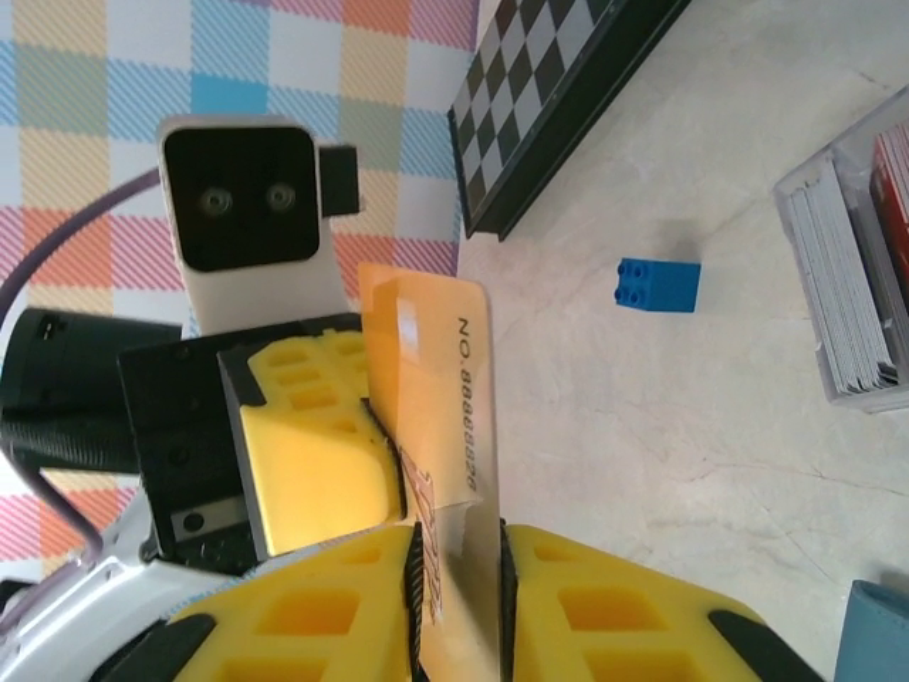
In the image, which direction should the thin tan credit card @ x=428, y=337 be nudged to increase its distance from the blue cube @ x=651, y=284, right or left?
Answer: left
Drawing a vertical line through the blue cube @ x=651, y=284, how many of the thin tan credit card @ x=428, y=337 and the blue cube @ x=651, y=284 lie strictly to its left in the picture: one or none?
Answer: one
